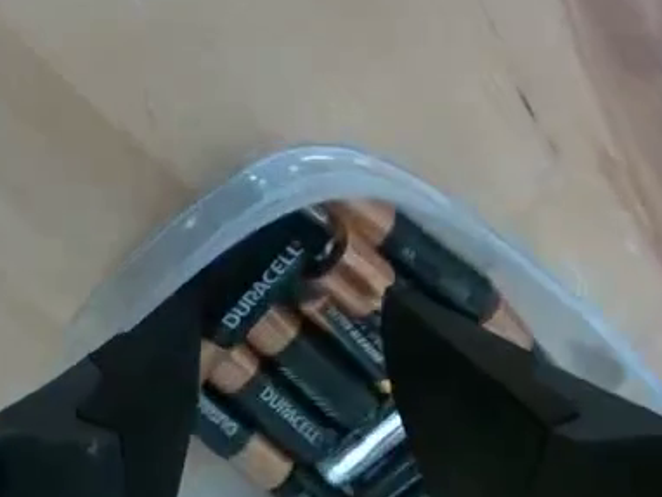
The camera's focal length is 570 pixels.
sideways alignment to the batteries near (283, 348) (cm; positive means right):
-0.4
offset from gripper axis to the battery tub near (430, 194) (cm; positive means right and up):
+3.2, +1.4
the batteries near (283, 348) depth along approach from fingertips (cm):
1.5
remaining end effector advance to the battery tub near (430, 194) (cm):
3.5
